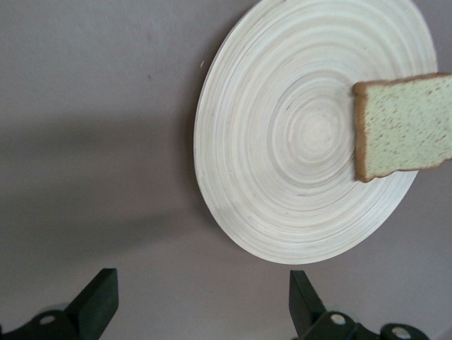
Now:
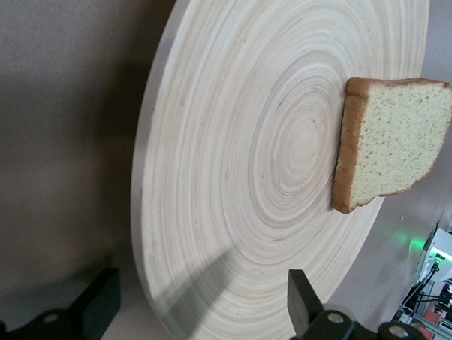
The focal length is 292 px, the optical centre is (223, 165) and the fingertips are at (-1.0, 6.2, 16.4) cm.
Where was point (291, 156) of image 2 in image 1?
[306, 139]
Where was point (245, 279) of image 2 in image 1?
[271, 213]
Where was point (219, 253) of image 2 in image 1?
[249, 192]
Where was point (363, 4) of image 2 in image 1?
[350, 35]
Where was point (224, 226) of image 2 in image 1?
[252, 177]
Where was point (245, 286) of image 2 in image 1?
[272, 218]
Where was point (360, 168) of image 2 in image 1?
[371, 147]
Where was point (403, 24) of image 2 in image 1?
[401, 36]
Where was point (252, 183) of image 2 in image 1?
[273, 155]
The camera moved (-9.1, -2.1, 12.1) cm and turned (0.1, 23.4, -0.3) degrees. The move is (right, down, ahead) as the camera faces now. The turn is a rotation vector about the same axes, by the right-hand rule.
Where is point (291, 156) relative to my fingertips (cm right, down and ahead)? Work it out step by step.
Match in image 1: (306, 139)
Lens distortion: small
Without the rotation = (306, 139) rotated by (-0.1, -23.4, 0.3) degrees = (185, 140)
Shift in x = 185 - 291 = -106 px
Pixels from centre = 185 - 223 = -38 px
Depth = (focal length · move right - pixels from centre · move ahead) / shift = (292 · (-9.1) - (-38) · 12.1) / (-106) = (-2657.2 - (-459.8)) / (-106) = -2197.4 / (-106) = 20.7 cm
Right of the camera = (x - centre x) · depth / focal length = (291 - 223) · 20.7 / 292 = 4.8 cm
Down from the camera = (y - centre y) · depth / focal length = (156 - 165) · 20.7 / 292 = -0.6 cm
From the fingertips = (right, down, depth) - fingertips = (4.8, -0.6, 20.7) - (-1.0, 6.2, 16.4) = (5.8, -6.8, 4.3) cm
Between the fingers? no
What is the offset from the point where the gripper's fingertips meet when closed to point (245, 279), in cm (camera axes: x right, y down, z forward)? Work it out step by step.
Match in image 1: (271, 213)
Lens distortion: small
Without the rotation = (271, 213) rotated by (-0.1, -23.4, 0.3) degrees = (150, 214)
Shift in x = 150 - 245 = -95 px
Pixels from centre = 150 - 223 = -73 px
Depth = (focal length · move right - pixels from centre · move ahead) / shift = (292 · (-9.1) - (-73) · 12.1) / (-95) = (-2657.2 - (-883.3)) / (-95) = -1773.9 / (-95) = 18.7 cm
Right of the camera = (x - centre x) · depth / focal length = (245 - 223) · 18.7 / 292 = 1.4 cm
Down from the camera = (y - centre y) · depth / focal length = (279 - 165) · 18.7 / 292 = 7.3 cm
From the fingertips = (right, down, depth) - fingertips = (1.4, 7.3, 18.7) - (-1.0, 6.2, 16.4) = (2.4, 1.1, 2.3) cm
Between the fingers? no
